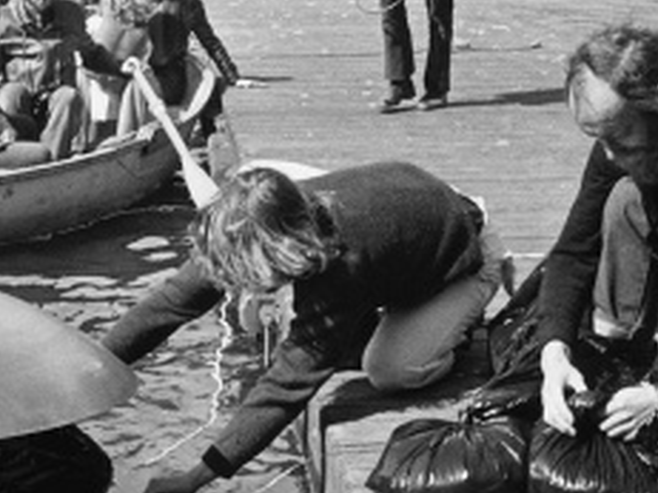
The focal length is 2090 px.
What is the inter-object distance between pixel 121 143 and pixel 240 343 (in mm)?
2818

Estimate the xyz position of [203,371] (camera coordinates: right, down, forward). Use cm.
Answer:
(-55, 55, 913)

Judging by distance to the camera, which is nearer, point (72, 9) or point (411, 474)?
point (411, 474)

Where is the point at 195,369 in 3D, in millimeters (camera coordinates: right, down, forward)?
(-588, 538, 9178)

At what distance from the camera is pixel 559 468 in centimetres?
523

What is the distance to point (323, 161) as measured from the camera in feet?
36.3

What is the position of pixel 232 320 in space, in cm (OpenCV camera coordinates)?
(-44, 34, 949)

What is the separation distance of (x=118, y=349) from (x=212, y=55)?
7506 millimetres

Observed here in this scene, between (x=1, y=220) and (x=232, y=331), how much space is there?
2.25 m

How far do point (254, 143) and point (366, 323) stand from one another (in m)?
5.77

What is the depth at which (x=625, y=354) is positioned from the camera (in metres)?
5.88

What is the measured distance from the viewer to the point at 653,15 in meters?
26.6

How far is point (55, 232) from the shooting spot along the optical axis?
11.8 m

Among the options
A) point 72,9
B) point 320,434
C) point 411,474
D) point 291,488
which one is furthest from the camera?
point 72,9

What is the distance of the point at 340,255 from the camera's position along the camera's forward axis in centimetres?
576

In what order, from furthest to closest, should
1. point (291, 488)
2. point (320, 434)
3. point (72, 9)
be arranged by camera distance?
point (72, 9)
point (291, 488)
point (320, 434)

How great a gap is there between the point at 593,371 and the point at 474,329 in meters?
0.90

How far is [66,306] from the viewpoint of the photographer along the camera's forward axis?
34.6ft

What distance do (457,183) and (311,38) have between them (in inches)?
321

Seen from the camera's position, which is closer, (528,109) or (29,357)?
(29,357)

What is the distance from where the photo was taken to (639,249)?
567 cm

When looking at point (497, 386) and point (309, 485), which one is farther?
point (309, 485)

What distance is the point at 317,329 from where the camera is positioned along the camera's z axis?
5.68 meters
